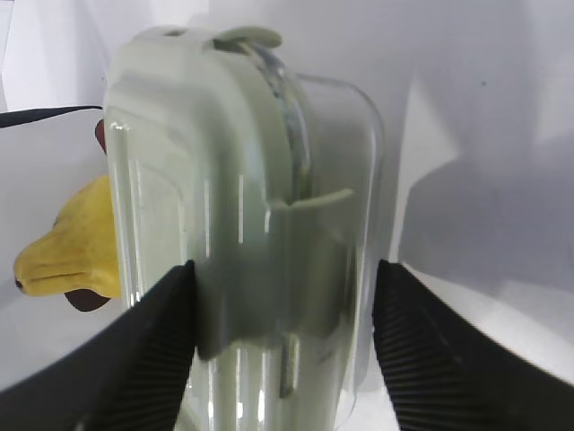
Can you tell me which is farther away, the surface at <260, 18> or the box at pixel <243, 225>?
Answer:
The surface at <260, 18>.
